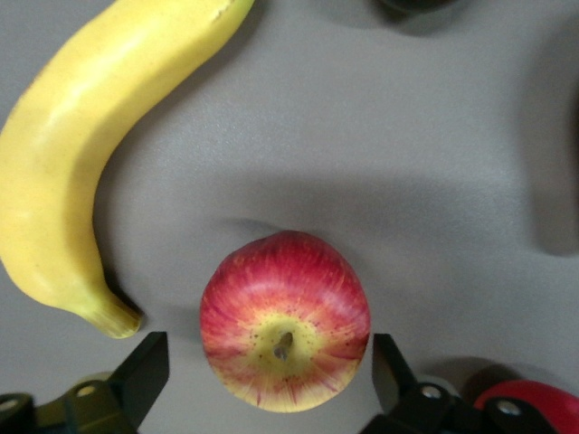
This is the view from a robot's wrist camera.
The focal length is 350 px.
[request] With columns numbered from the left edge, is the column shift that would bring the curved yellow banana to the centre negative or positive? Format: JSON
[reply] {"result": "positive"}
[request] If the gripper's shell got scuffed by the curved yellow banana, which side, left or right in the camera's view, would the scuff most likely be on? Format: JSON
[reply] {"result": "left"}
